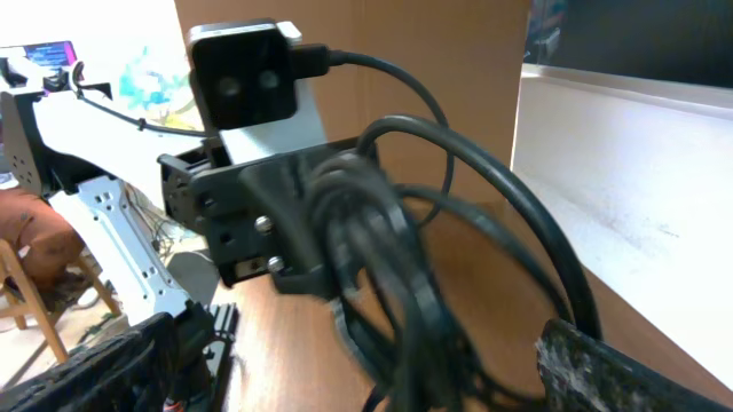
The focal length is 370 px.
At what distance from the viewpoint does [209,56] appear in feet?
0.50

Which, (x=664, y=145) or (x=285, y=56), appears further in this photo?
(x=664, y=145)

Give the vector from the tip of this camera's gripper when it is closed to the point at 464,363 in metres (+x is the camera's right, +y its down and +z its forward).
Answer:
(0.025, 0.005, -0.003)

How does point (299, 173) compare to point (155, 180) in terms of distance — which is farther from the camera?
point (155, 180)

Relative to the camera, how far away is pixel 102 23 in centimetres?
223.1

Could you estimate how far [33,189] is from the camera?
0.41 m

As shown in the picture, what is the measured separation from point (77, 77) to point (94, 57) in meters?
2.48

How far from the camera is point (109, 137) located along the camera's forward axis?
34.6cm

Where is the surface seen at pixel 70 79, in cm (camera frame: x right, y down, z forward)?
(-30.2, -12.9, 38.0)

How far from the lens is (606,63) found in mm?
812

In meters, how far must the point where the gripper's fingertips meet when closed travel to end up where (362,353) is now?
0.04

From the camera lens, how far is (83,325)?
201.1 cm

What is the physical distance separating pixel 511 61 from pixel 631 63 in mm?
267

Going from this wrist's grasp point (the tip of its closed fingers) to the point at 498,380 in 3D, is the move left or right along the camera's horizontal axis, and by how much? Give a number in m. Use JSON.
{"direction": "right", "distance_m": 0.206}

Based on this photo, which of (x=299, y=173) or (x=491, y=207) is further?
(x=491, y=207)

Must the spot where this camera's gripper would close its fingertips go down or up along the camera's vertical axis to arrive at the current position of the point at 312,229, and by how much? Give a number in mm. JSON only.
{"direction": "up", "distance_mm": 25}

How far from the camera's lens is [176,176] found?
294mm

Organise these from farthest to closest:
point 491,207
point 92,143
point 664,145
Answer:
point 491,207 > point 664,145 > point 92,143

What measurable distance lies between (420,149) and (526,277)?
16.71 inches

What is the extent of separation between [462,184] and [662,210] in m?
0.53

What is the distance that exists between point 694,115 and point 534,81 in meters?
0.43

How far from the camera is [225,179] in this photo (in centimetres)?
18.0

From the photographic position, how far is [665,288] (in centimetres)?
61.9

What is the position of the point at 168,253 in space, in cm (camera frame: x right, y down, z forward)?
(-131.8, 33.4, 250.5)

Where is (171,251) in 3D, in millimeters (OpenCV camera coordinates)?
(-1315, 322, 2529)

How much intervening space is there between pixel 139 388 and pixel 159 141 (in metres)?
0.31

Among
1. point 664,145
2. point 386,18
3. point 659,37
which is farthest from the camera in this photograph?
point 386,18
